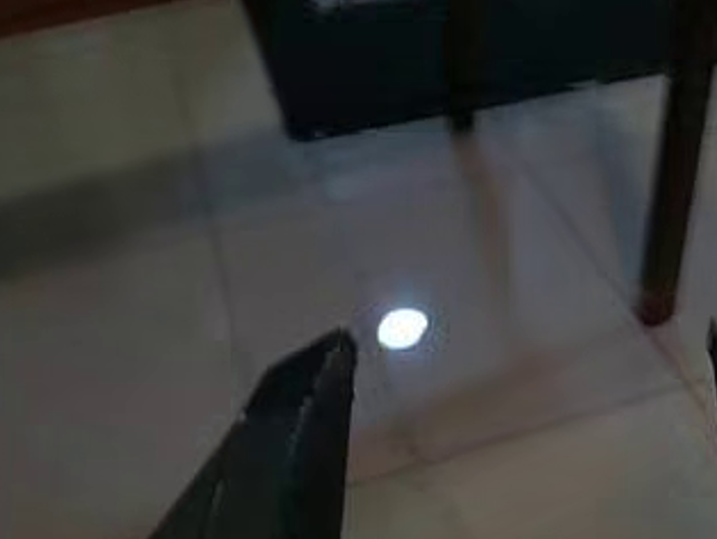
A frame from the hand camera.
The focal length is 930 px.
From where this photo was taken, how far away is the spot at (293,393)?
95 millimeters
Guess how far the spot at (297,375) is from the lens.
98 millimeters
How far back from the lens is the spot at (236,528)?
76 millimeters
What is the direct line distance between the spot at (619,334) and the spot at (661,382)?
96 millimeters
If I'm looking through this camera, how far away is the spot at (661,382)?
1156 millimeters
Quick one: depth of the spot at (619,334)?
1226 millimeters
